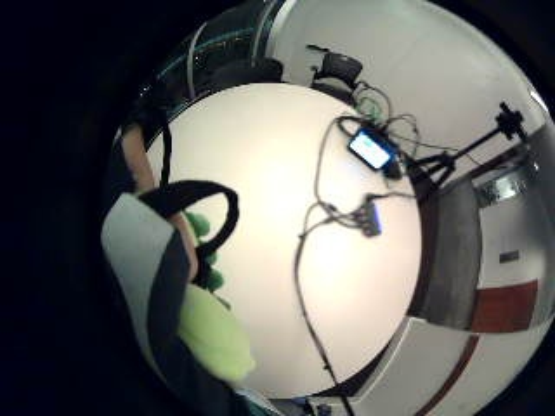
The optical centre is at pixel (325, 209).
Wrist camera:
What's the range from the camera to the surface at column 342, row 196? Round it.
38 cm.
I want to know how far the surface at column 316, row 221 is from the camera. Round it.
34 cm.
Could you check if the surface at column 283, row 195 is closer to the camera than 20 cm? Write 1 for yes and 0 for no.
0
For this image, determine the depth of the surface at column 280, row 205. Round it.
32 cm.
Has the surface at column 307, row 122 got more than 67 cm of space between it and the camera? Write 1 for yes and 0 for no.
0
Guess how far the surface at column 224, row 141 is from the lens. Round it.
32 cm.
